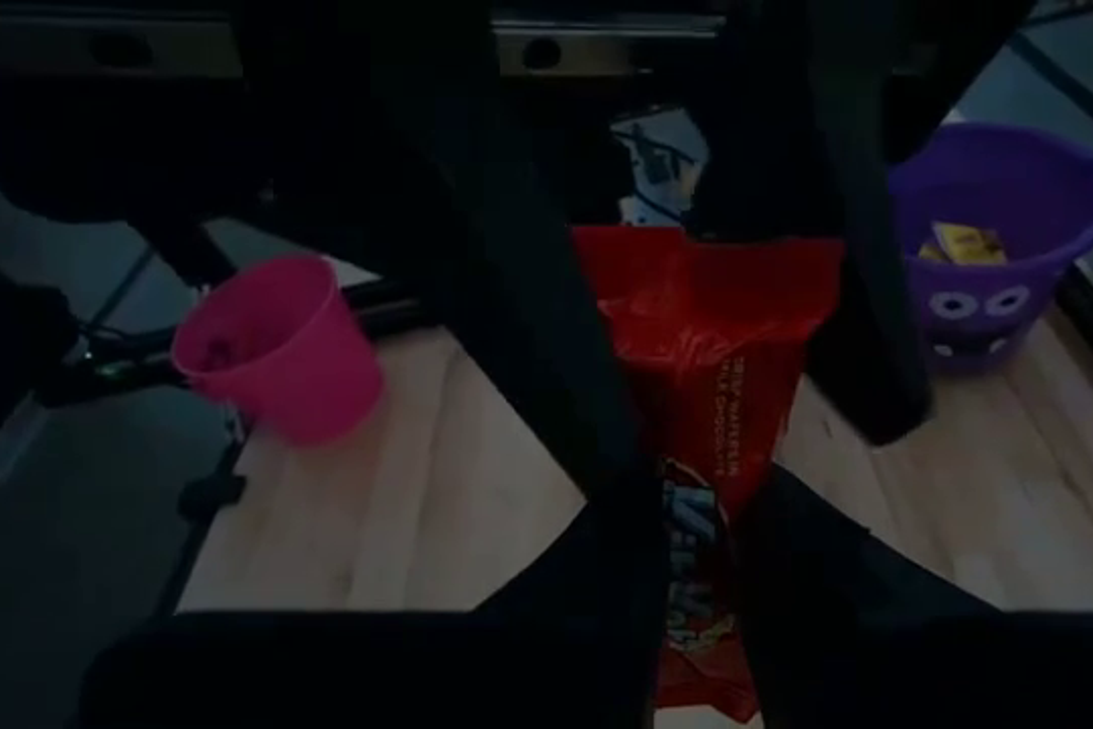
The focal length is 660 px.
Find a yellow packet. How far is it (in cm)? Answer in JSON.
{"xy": [968, 244], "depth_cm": 48.2}
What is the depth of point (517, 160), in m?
0.086
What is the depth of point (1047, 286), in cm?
39.7
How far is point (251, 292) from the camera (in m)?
0.599
